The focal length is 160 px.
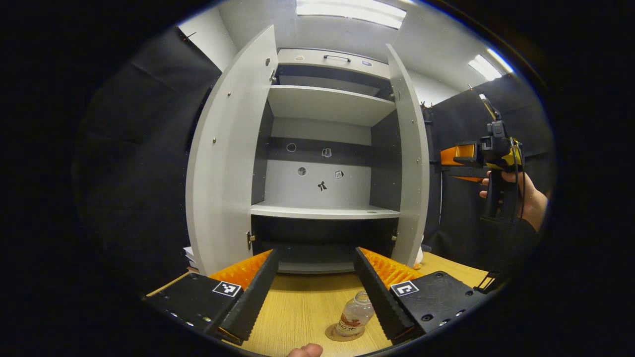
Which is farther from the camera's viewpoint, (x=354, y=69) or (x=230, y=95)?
(x=354, y=69)

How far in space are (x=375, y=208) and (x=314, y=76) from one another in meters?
0.666

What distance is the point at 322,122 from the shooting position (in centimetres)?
69.3

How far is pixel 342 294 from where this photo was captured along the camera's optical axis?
42.8 cm

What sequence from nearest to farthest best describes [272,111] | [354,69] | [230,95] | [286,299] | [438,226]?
[230,95] → [286,299] → [354,69] → [272,111] → [438,226]

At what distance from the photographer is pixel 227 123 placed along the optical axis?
0.213 m

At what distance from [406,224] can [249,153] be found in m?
0.490

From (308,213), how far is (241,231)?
188 millimetres

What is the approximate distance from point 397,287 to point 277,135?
0.724m

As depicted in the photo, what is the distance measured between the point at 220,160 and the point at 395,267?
265 millimetres

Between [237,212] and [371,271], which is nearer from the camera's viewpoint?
[371,271]

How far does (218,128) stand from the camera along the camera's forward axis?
18.5 centimetres

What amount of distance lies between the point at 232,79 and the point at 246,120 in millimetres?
127

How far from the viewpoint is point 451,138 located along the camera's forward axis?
2.662 ft

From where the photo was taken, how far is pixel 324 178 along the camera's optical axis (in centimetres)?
71.6

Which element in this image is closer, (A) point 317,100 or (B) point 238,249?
(B) point 238,249

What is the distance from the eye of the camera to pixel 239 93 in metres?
0.224

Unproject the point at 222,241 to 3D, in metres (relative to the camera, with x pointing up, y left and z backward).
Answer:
(-0.115, 0.164, -0.215)

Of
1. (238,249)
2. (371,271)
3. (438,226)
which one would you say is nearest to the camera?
(371,271)

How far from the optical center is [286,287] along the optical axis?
1.453 feet

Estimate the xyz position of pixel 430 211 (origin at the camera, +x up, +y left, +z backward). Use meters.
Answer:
(-0.258, -0.815, -0.972)

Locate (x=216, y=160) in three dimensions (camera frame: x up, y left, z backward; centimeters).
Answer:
(3.5, 15.3, -19.6)

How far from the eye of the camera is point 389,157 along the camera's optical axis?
22.27 inches
